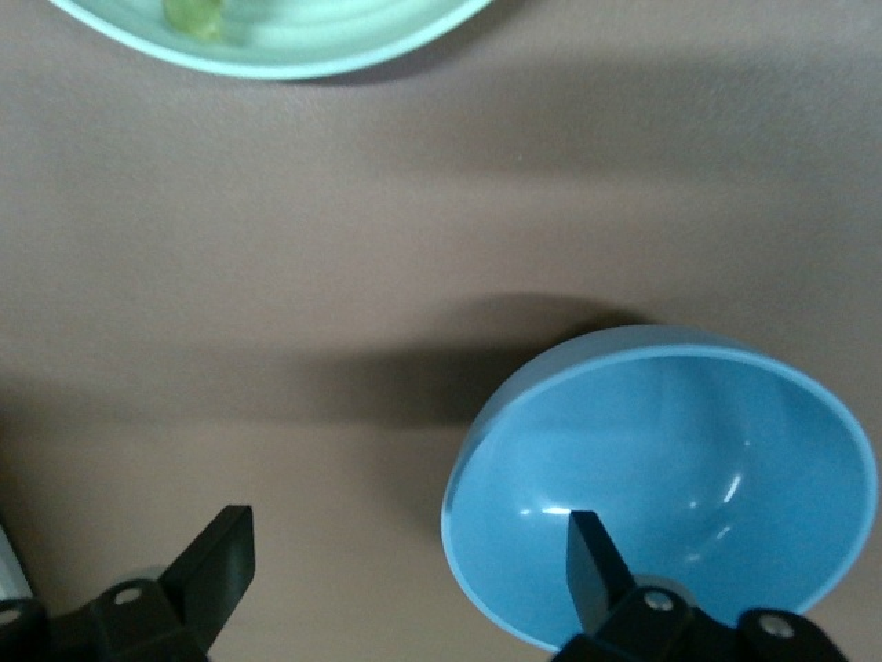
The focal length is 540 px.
Prompt: The gripper must shift which way to line up with the blue bowl at (724, 469), left or right?
Response: right

Prompt: The mint-green plate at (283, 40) — how much sideways and how much up or down to line up in inches? A rough figure will do.
Response: 1 left, then 6 up

Prompt: Along the gripper's pointing direction, would the blue bowl at (724, 469) lie beyond a 4in advance?
Response: no

